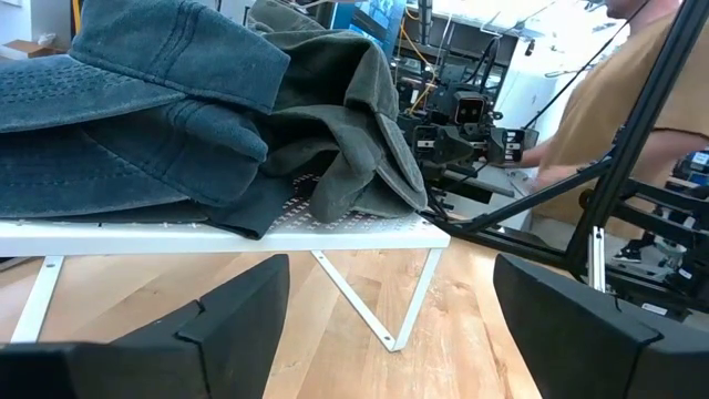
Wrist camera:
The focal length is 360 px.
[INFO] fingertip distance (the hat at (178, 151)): 5.8 in.
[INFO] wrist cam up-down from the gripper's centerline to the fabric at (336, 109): 1.3 in up.
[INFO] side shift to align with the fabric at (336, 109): 1.0 in to the left.
